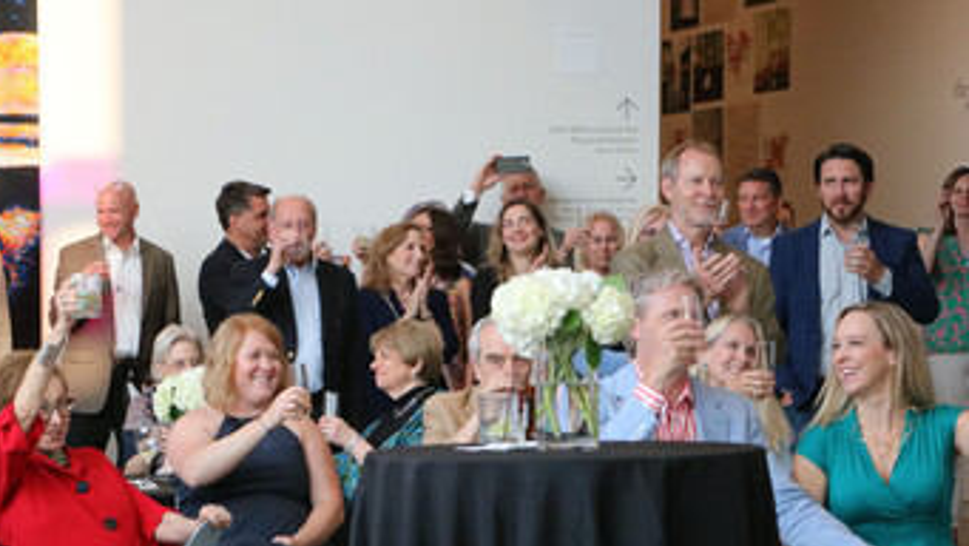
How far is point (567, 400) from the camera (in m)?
4.418
